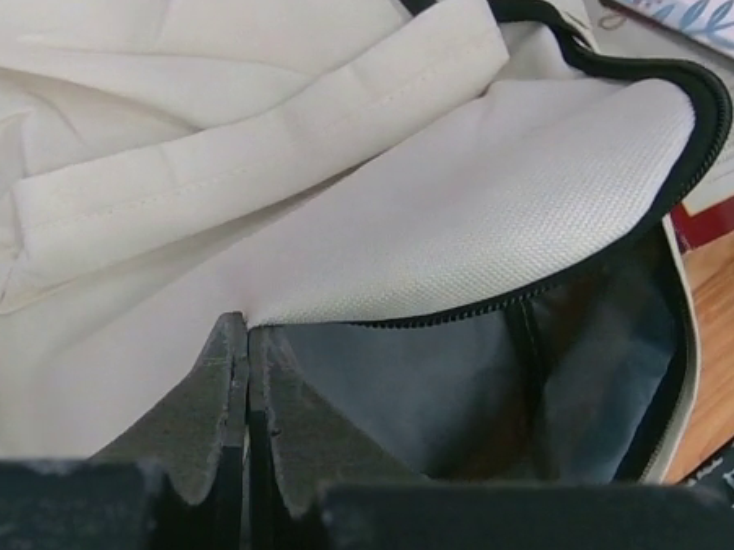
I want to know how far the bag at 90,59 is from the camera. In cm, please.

Approximately 27.4 cm.

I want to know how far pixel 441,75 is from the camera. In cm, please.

Approximately 27.7 cm.

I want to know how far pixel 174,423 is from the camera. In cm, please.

Approximately 8.7 cm.

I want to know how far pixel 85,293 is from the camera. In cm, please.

Approximately 26.6 cm.

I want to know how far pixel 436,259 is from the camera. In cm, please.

Approximately 14.5 cm.

